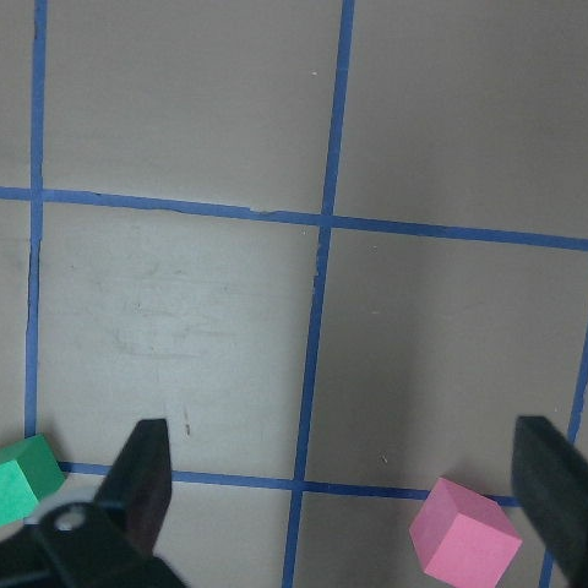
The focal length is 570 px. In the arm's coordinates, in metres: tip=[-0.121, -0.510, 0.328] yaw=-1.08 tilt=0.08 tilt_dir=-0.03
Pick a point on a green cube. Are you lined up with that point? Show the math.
Green cube: pixel (17, 474)
Going straight down, the gripper lands at: (307, 284)
Error right in the picture ≈ -0.233 m
Error up in the picture ≈ -0.141 m
Picture right, in the arm's axes = (cos(yaw), sin(yaw)) = (cos(-1.08), sin(-1.08)) = (0.471, -0.882)
Picture up, in the arm's axes = (-sin(yaw), cos(yaw)) = (0.882, 0.471)
Move = error right × picture right + error up × picture up = -0.233 × (0.471, -0.882) + (-0.141) × (0.882, 0.471) = (-0.234, 0.139) m
Goal = tip + move = (-0.121, -0.510) + (-0.234, 0.139) = (-0.355, -0.371) m
Distance to move = √((-0.234)² + 0.139²) = 0.272 m
Lined up (within 0.02 m)? 0.272 ≥ 0.02, so no
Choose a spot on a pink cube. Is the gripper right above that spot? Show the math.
Pink cube: pixel (467, 542)
Going straight down, the gripper lands at: (307, 284)
Error right in the picture ≈ 0.124 m
Error up in the picture ≈ -0.207 m
Picture right, in the arm's axes = (cos(yaw), sin(yaw)) = (cos(-1.08), sin(-1.08)) = (0.471, -0.882)
Picture up, in the arm's axes = (-sin(yaw), cos(yaw)) = (0.882, 0.471)
Move = error right × picture right + error up × picture up = 0.124 × (0.471, -0.882) + (-0.207) × (0.882, 0.471) = (-0.124, -0.207) m
Goal = tip + move = (-0.121, -0.510) + (-0.124, -0.207) = (-0.245, -0.717) m
Distance to move = √((-0.124)² + (-0.207)²) = 0.241 m
Lined up (within 0.02 m)? 0.241 ≥ 0.02, so no
